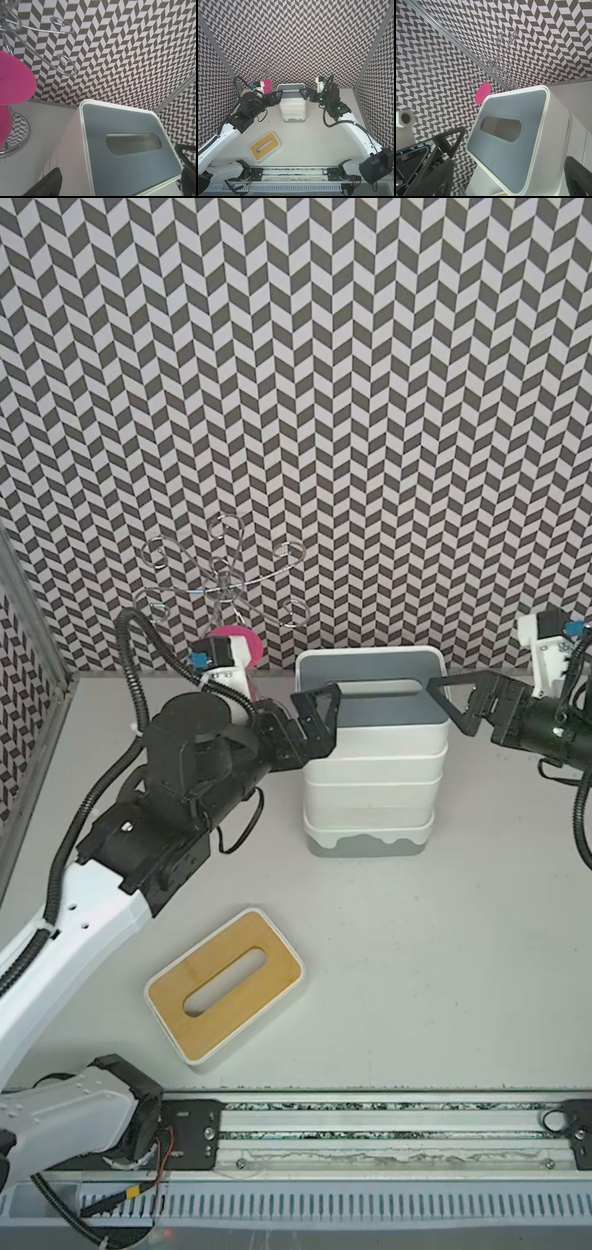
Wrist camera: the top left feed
Q: Current distance from fingertips to the grey lid at (129, 164), in inches? A rough figure will do. Digits only.
A: 3
